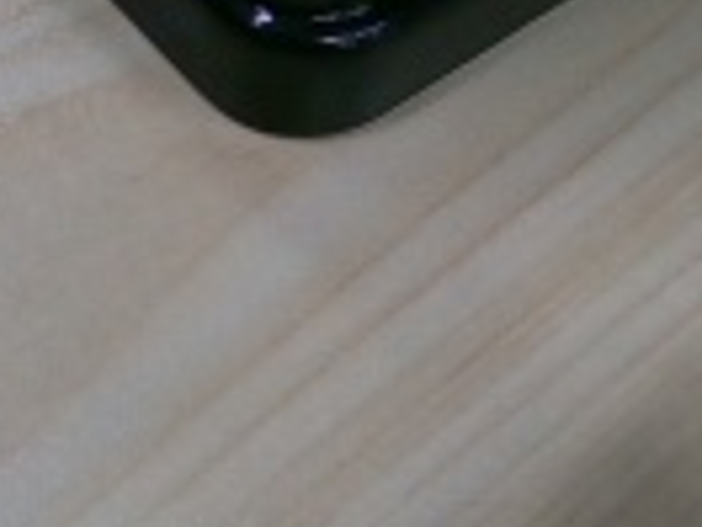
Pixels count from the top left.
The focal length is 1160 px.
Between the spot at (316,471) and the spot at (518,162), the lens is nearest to the spot at (316,471).
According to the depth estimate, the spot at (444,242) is 11.8 cm from the camera.
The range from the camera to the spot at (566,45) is 13.3 cm.
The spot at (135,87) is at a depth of 12.1 cm.
